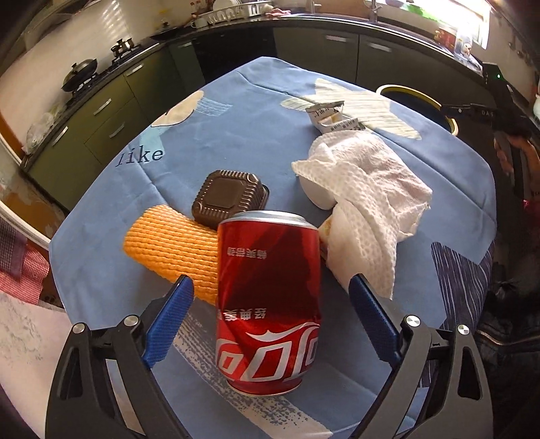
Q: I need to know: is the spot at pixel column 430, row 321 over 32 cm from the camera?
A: No.
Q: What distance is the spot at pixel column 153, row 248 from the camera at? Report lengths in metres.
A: 0.158 m.
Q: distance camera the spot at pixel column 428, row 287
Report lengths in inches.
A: 5.7 in.
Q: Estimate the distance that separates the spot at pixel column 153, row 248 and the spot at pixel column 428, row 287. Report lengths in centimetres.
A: 25.3 cm.
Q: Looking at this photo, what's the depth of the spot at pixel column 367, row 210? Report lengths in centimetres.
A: 10.3 cm.
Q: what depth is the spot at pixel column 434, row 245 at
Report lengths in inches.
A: 6.4 in.
